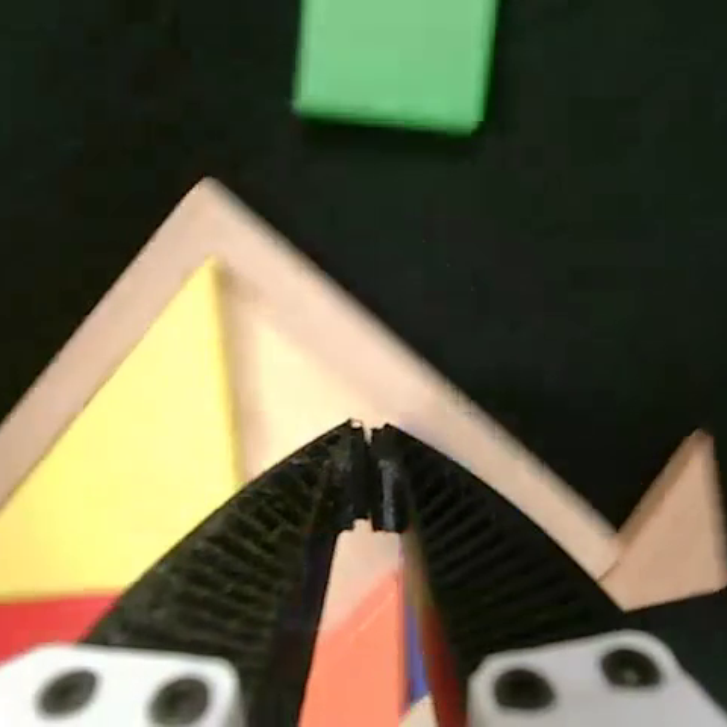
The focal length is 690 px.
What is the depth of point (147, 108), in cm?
13.6
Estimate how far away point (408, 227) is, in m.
0.14
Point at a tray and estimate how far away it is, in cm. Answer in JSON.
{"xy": [82, 365], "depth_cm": 14.3}
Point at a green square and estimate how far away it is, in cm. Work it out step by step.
Position in the image: (393, 59)
Endpoints: (296, 51), (491, 69)
Span in pixels = sqrt((491 - 296)^2 + (69 - 51)^2) = 196 px
Actual span ≈ 3.8 cm
Distance = focal length * actual span / span in pixels = 690 * 3.8 / 196 = 13.4 cm
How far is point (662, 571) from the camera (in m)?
0.15
